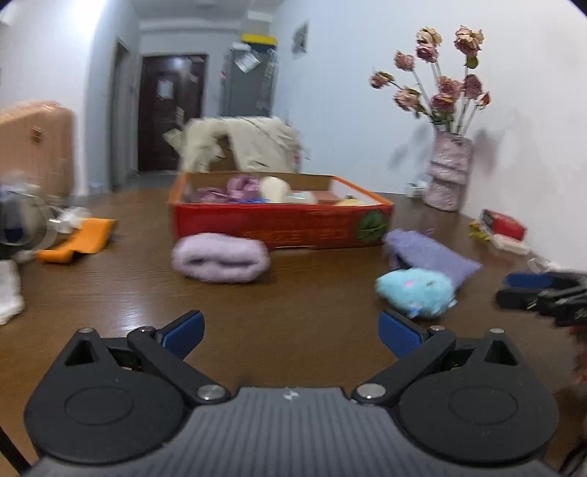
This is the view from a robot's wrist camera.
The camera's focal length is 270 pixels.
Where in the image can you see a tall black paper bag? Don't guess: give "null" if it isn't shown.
null
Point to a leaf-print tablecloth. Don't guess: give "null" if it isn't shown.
null
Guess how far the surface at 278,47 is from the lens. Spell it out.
Ninety-nine inches.
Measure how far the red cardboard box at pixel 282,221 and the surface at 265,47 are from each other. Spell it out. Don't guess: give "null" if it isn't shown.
One hundred twenty-four inches.
